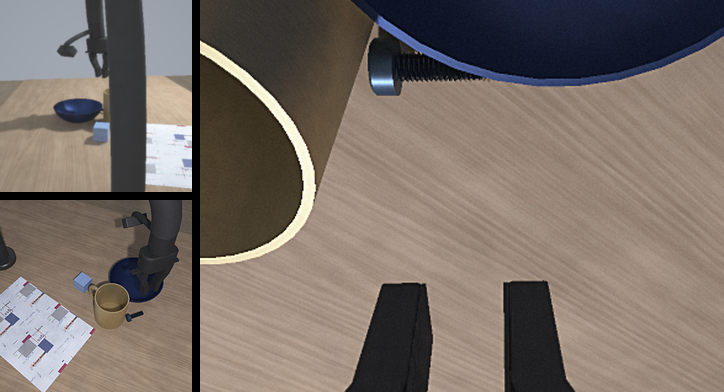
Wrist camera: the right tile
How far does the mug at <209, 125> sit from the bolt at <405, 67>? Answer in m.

0.075

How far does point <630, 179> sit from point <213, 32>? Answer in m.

0.209

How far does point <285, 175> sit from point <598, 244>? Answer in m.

0.183

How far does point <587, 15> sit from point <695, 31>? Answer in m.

0.037

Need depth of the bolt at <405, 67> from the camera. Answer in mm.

237

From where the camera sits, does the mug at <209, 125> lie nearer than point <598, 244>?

yes

